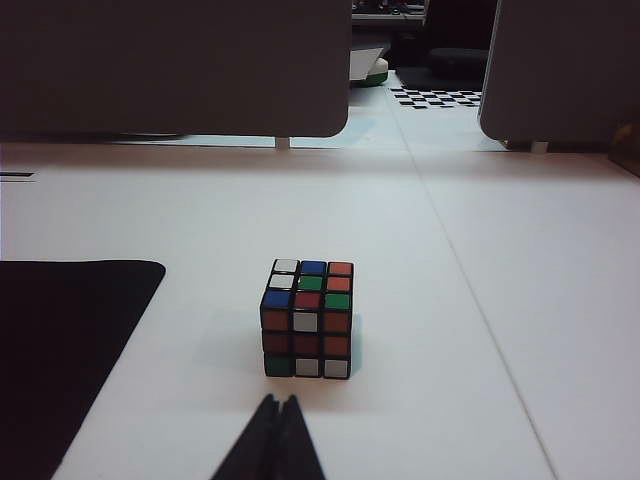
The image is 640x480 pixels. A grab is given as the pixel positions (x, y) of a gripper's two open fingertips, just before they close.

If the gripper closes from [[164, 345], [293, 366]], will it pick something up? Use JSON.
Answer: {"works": false, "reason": "slips"}

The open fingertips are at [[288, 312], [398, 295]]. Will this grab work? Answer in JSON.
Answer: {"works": false, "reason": "finger_hits_object"}

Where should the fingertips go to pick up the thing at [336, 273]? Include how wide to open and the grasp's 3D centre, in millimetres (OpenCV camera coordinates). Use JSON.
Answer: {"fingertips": [[252, 314], [367, 321]], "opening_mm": 80, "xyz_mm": [-11, 55, 315]}

